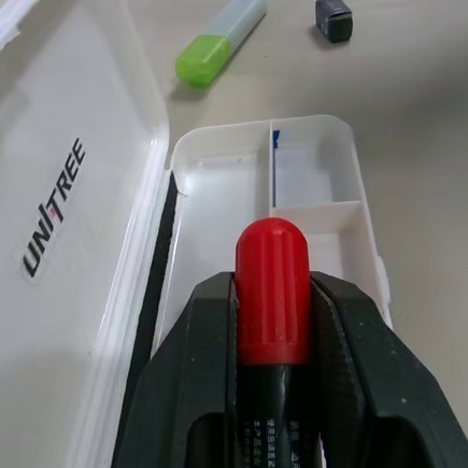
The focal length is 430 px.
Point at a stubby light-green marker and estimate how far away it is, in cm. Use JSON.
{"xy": [207, 54], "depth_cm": 24.5}
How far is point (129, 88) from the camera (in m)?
0.171
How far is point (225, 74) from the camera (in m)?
0.259
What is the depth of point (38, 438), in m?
0.099
